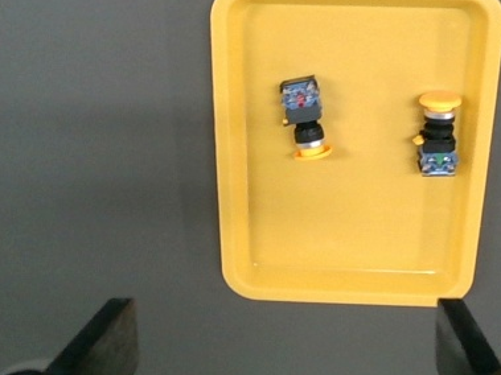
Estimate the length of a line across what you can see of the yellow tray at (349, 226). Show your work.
Actual size ≈ 26.4 cm
Edges: (216, 139), (490, 146)
Apparent size = √((490 - 216)² + (146 - 139)²) = 274 px
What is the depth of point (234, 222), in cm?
53.5
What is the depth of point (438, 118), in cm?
47.9
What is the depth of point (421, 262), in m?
0.561
